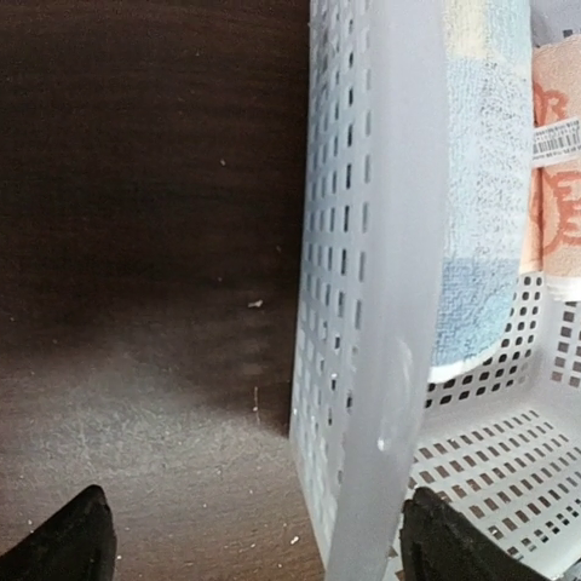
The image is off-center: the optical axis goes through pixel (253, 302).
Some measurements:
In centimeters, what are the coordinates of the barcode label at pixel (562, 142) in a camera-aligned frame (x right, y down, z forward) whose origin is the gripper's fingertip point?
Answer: (13.3, -12.3, 4.0)
